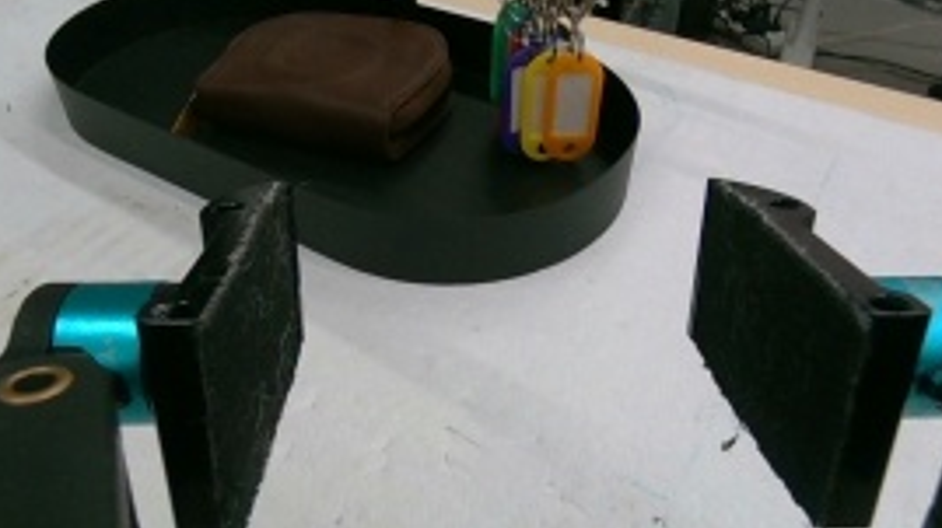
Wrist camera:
Could you estimate the x, y, z coordinates of the brown pouch relative to the camera? I'd like them in inches, and the axes are x right, y down, z forward.
(-1.9, -3.5, 13.2)
